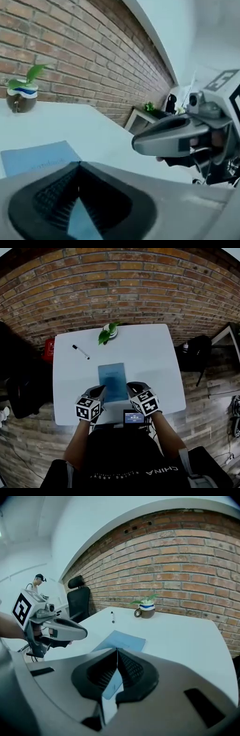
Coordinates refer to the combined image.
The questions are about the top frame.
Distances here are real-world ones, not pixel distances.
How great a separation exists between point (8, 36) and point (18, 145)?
42.5 cm

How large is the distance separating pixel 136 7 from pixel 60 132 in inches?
33.34

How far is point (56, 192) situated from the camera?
72 millimetres

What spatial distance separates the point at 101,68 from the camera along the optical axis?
767mm

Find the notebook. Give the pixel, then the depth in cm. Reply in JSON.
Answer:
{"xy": [38, 157], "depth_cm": 19.5}

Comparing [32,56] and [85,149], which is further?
[32,56]

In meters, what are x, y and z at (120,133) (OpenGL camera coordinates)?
(0.004, -0.057, -0.526)

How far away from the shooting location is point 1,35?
0.234 meters

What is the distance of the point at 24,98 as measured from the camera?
264mm

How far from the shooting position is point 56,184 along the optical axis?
0.235ft

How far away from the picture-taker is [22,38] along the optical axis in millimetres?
309

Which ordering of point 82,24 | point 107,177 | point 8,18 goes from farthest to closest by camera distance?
point 82,24 > point 8,18 > point 107,177

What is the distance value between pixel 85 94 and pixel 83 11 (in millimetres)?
498

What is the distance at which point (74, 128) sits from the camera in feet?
1.247

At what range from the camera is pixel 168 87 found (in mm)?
2655

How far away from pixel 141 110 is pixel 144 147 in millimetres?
1326

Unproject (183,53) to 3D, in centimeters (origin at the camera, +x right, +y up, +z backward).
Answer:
(119.5, 110.4, -200.3)

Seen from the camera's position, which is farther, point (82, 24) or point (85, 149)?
point (82, 24)
